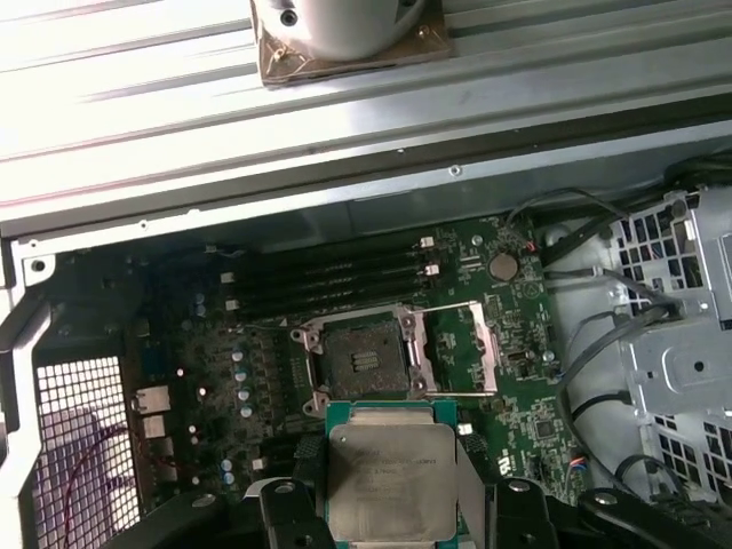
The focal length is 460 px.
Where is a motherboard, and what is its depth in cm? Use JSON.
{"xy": [430, 313], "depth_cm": 34.0}
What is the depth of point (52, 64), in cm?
38.0
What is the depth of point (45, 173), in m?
0.373
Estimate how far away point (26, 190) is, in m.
0.371
